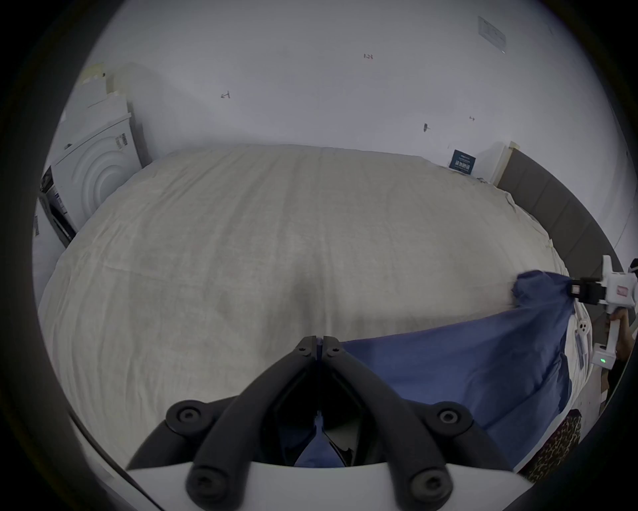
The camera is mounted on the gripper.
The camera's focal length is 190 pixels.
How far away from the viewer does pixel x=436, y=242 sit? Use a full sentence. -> The distance from the camera to pixel x=436, y=242 is 348mm.
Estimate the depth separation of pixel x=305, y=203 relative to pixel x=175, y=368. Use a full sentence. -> Behind pixel x=175, y=368, at a greater camera distance, sits pixel x=305, y=203, by 233mm.
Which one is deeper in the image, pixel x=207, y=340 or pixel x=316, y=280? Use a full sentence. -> When pixel x=316, y=280 and pixel x=207, y=340 are compared by camera distance, the farther is pixel x=316, y=280.
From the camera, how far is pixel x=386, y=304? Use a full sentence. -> Looking through the camera, pixel x=386, y=304 is about 253mm away.
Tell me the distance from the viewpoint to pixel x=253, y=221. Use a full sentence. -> The z-distance from the camera to pixel x=253, y=221 is 346mm.
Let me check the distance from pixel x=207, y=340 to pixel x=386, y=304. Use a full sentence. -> The straight-line distance between pixel x=207, y=340 and pixel x=386, y=304 is 248mm.
